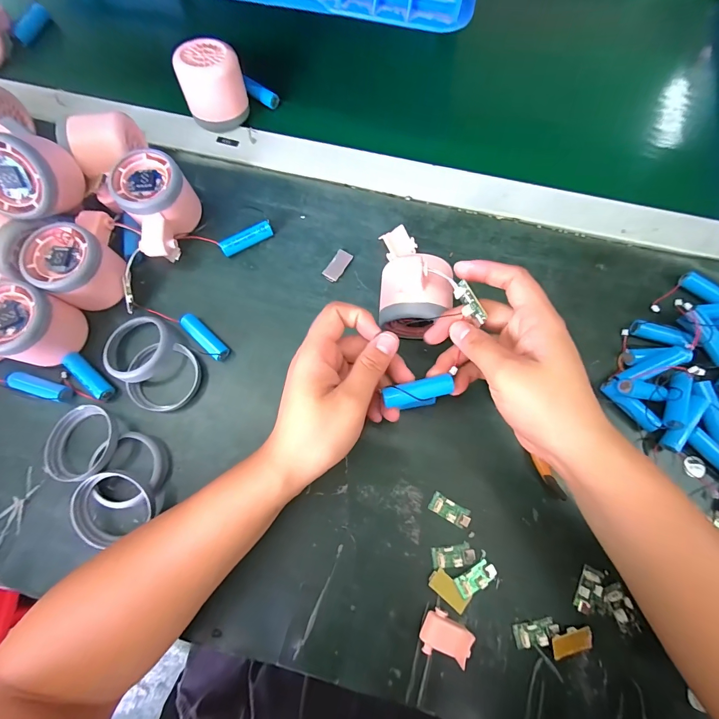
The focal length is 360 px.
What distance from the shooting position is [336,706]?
12.00 inches

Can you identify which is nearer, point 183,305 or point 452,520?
point 452,520

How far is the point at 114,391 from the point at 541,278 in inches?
15.50

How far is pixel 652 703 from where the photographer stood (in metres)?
0.25

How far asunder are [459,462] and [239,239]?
0.27 m

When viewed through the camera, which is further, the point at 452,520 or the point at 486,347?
the point at 452,520

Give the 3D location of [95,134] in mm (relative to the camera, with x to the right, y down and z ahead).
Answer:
(-220, -188, 298)

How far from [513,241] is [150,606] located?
40.1 cm

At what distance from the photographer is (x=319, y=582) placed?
0.27m

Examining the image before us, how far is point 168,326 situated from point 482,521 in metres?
0.30

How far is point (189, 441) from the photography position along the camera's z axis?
0.982ft

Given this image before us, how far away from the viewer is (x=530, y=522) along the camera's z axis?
28.0 centimetres

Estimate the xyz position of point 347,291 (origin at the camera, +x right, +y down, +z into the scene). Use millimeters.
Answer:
(-12, -63, 332)

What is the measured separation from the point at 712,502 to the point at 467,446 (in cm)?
19.9

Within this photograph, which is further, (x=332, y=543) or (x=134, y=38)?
(x=134, y=38)

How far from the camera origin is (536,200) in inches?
13.49

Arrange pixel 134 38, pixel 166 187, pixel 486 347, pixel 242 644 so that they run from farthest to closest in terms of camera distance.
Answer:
pixel 134 38
pixel 166 187
pixel 242 644
pixel 486 347

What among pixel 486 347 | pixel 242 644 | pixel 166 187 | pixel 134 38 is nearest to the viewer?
pixel 486 347

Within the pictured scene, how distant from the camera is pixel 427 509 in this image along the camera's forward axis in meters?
0.28

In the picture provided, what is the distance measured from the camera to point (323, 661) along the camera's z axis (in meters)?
0.26

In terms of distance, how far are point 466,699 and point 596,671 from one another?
9.5 centimetres

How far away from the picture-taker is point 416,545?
0.906 ft

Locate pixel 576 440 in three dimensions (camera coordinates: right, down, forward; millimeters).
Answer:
(120, 45, 197)
